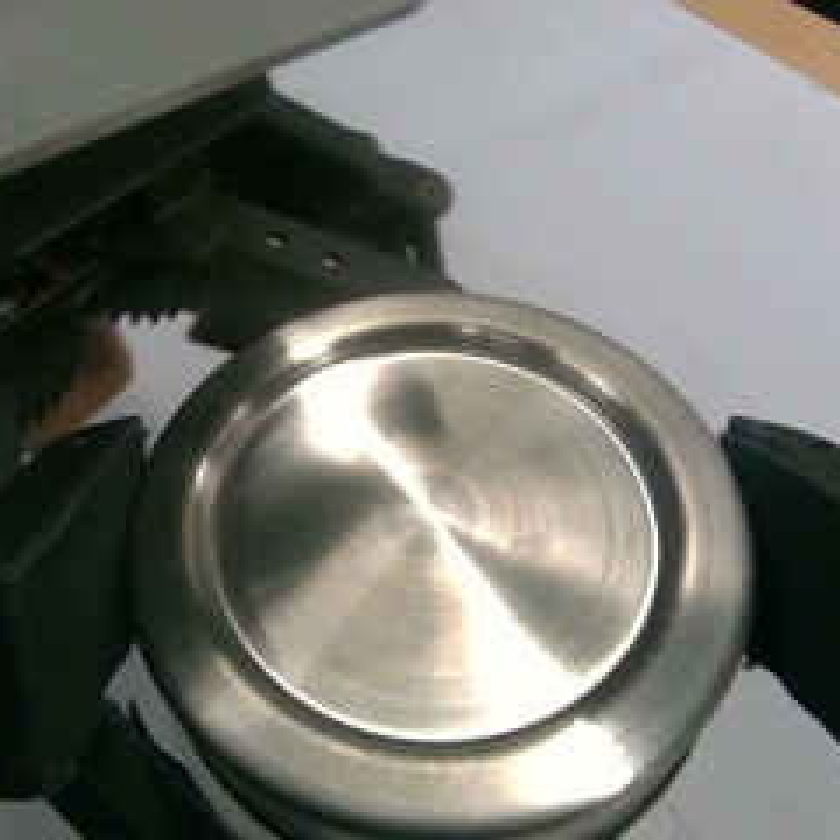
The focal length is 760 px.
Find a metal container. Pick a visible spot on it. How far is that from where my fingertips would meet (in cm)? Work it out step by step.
Where the fingertips would meet: at (423, 463), depth ≈ 11.2 cm
Metal container: at (442, 544), depth ≈ 8.1 cm
Ahead = object depth − fingertip depth = 8.1 − 11.2 = -3.1 cm
Right of the fingertips ≈ 0.0 cm
Down from the fingertips ≈ 0.7 cm
Straight-line distance = √(ahead² + right² + down²) = √((-3.1)² + 0.0² + 0.7²) = 3.2 cm
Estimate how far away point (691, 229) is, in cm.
33.4
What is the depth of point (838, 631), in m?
0.075
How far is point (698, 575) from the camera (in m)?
0.077
